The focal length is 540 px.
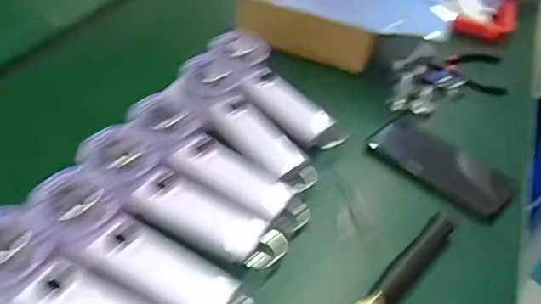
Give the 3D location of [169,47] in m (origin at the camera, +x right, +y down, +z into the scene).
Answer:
(-0.161, -0.167, 0.853)

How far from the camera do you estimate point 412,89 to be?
0.72 m

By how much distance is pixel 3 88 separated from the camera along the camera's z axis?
824 millimetres

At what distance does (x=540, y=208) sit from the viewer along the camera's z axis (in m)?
1.40

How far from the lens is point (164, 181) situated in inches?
19.16

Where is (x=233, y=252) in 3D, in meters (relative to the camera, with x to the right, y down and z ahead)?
(-0.032, 0.089, 0.470)

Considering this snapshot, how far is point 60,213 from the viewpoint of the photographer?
0.42 meters

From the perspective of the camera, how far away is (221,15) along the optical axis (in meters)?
0.83

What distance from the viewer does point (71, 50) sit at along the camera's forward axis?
85.3cm

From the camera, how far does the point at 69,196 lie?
0.43 metres

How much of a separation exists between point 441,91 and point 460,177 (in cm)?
15.7

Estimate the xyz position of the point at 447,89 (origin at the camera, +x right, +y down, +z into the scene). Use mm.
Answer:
(243, -86, 738)

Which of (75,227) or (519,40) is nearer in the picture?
(75,227)

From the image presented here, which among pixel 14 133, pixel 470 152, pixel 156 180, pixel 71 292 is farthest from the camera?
pixel 14 133

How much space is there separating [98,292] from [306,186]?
0.23m

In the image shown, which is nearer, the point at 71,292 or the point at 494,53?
the point at 71,292

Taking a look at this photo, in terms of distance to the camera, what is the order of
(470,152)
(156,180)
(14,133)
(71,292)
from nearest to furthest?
(71,292) < (156,180) < (470,152) < (14,133)

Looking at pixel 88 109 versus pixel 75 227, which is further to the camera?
pixel 88 109

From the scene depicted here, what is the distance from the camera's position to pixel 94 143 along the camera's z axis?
48.0 centimetres

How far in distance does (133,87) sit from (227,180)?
412 millimetres

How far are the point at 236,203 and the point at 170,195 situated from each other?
0.201 feet

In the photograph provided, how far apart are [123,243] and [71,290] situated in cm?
5.5

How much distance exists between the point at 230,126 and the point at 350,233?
17.2 cm
